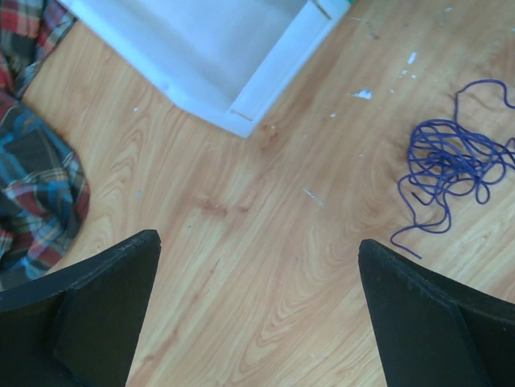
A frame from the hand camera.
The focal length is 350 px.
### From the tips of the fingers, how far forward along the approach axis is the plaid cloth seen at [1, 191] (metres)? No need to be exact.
0.15 m forward.

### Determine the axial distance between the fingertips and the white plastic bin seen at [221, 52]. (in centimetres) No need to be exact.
Looks like 20 cm.

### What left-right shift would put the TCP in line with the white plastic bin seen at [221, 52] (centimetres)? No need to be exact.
Probably 4 cm to the left.

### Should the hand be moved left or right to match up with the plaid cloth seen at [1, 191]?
From what I can see, left.

